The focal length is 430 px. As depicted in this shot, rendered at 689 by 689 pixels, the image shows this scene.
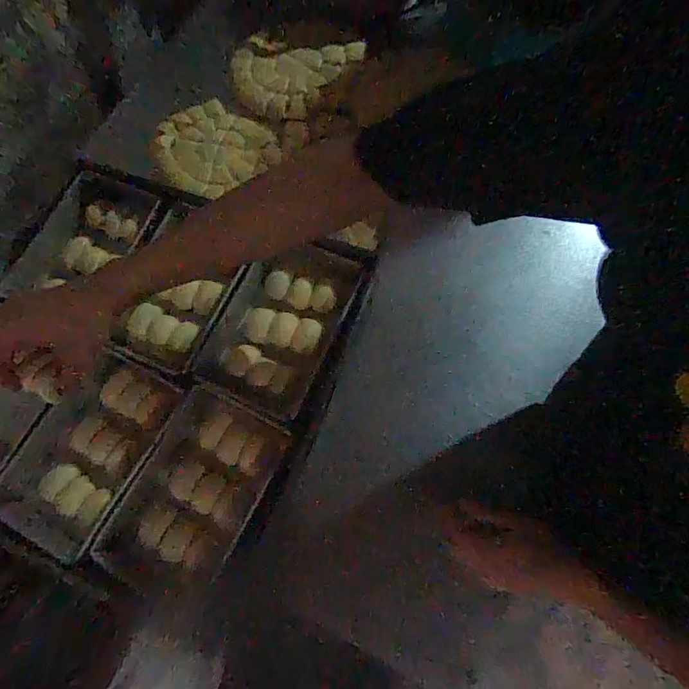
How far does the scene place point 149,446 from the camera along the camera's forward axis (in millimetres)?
498

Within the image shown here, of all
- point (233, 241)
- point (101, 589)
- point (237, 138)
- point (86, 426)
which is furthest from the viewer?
point (237, 138)

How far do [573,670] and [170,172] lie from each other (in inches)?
62.82

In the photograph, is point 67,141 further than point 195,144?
No

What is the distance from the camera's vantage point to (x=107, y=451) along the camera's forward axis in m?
0.506

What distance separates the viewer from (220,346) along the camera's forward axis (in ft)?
1.735

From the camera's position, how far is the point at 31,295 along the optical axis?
55.4 centimetres

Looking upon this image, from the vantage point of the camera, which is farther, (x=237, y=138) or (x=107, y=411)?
(x=237, y=138)

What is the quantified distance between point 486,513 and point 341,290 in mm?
312

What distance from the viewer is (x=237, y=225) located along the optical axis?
0.626m

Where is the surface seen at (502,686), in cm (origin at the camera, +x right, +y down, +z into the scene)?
(46.0, 99.4, 123.8)

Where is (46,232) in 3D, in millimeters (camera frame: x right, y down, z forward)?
(-385, -144, 551)

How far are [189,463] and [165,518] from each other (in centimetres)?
6.2

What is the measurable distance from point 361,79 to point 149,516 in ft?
2.324

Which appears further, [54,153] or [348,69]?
[348,69]

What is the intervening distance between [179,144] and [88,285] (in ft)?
0.890

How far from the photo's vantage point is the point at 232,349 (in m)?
0.527

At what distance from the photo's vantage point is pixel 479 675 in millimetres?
1266

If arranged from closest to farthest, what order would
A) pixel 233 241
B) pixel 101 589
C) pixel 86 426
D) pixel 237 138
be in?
1. pixel 101 589
2. pixel 86 426
3. pixel 233 241
4. pixel 237 138

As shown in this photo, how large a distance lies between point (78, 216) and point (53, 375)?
0.687ft

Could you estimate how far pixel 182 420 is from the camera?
49.8 cm

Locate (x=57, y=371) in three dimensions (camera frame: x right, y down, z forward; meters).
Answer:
(-0.357, 0.034, 0.531)

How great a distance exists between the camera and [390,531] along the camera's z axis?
19.73 inches
